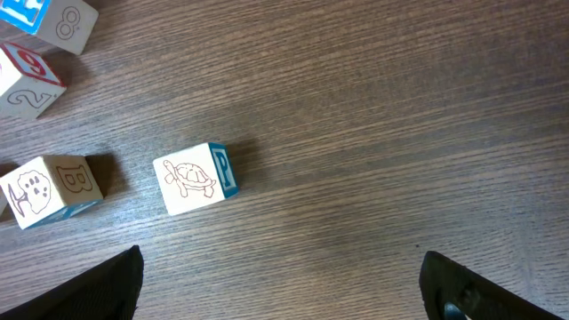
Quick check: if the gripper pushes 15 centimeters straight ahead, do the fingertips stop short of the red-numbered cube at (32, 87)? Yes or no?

no

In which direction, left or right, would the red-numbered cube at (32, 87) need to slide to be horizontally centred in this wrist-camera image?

right

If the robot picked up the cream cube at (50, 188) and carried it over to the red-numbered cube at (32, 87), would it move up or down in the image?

up

